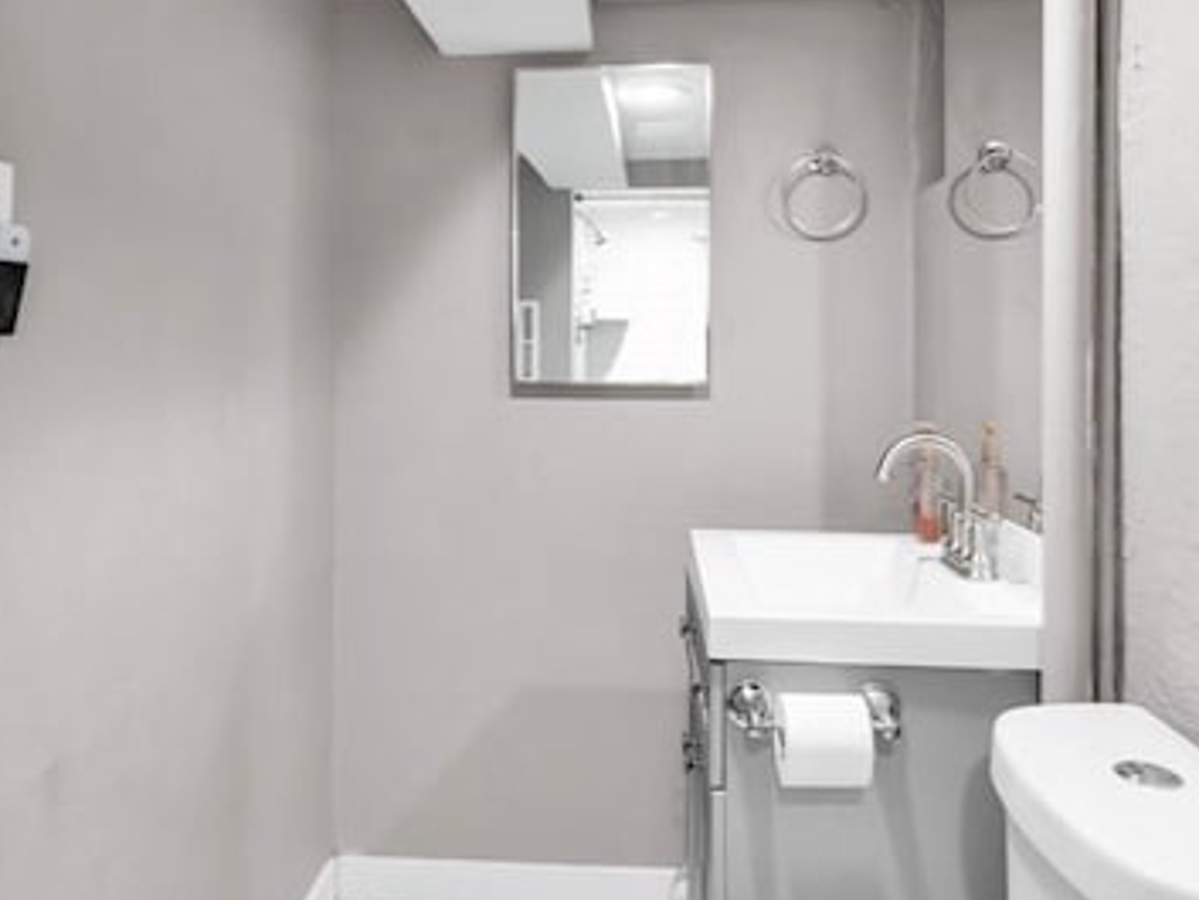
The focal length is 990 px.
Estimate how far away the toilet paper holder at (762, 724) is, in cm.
143.1
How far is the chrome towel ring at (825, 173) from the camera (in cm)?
235.4
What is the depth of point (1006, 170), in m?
1.86
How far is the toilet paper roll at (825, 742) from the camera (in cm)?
138.4
